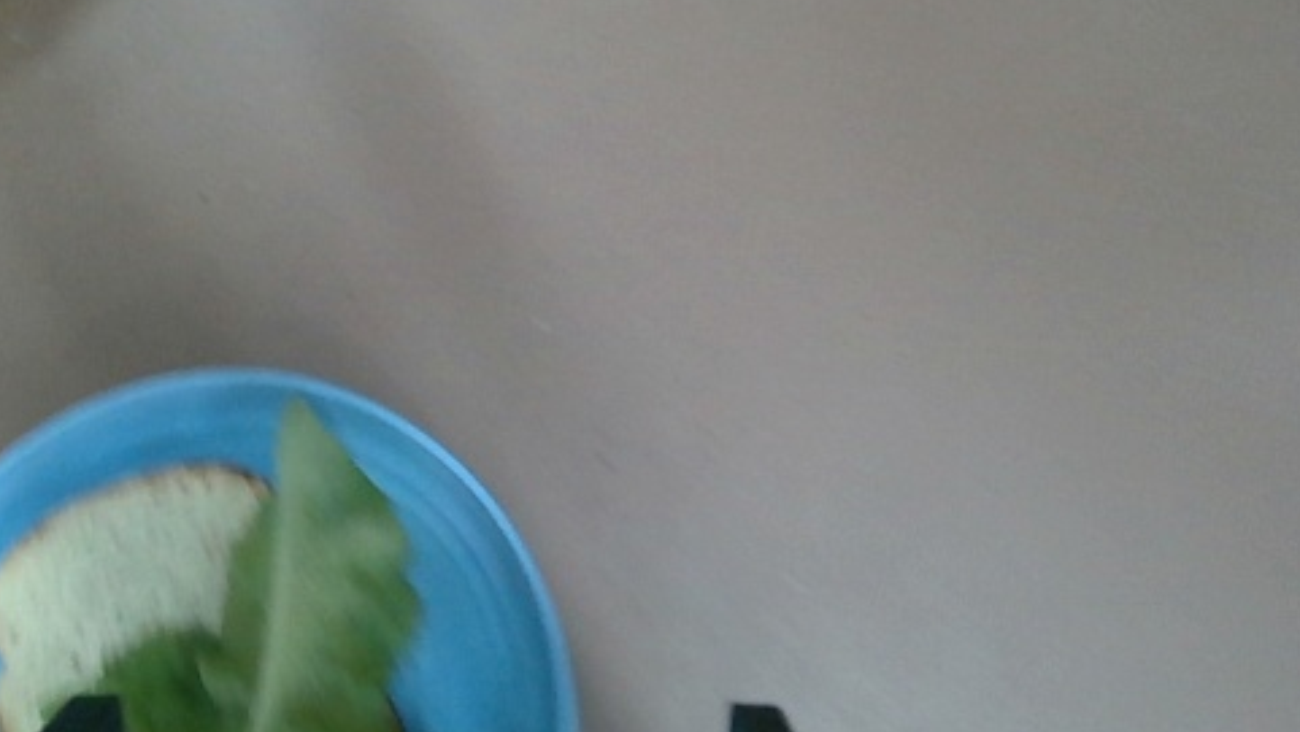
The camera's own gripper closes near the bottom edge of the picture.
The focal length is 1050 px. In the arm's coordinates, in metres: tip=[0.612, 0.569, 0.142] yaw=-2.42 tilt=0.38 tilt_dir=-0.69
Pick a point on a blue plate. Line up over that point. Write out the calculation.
Blue plate: at (482, 690)
Spot straight below the gripper: (492, 688)
Gap right in the image ≈ -0.003 m
Gap up in the image ≈ -0.001 m
Image right, in the arm's axes = (cos(yaw), sin(yaw)) = (cos(-2.42), sin(-2.42)) = (-0.751, -0.661)
Image up, in the arm's axes = (-sin(yaw), cos(yaw)) = (0.661, -0.751)
Move = gap right · image right + gap up · image up = -0.003 · (-0.751, -0.661) + (-0.001) · (0.661, -0.751) = (0.002, 0.003) m
Goal = tip + move = (0.612, 0.569) + (0.002, 0.003) = (0.614, 0.572) m
Distance to move = √(0.002² + 0.003²) = 0.004 m
Lined up to begin with (within 0.02 m)? 0.004 < 0.02, so yes
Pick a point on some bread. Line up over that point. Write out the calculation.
Bread: at (122, 568)
Spot straight below the gripper: (492, 688)
Gap right in the image ≈ -0.103 m
Gap up in the image ≈ 0.033 m
Image right, in the arm's axes = (cos(yaw), sin(yaw)) = (cos(-2.42), sin(-2.42)) = (-0.751, -0.661)
Image up, in the arm's axes = (-sin(yaw), cos(yaw)) = (0.661, -0.751)
Move = gap right · image right + gap up · image up = -0.103 · (-0.751, -0.661) + 0.033 · (0.661, -0.751) = (0.099, 0.043) m
Goal = tip + move = (0.612, 0.569) + (0.099, 0.043) = (0.711, 0.612) m
Distance to move = √(0.099² + 0.043²) = 0.108 m
Lined up to begin with (within 0.02 m)? 0.108 ≥ 0.02, so no
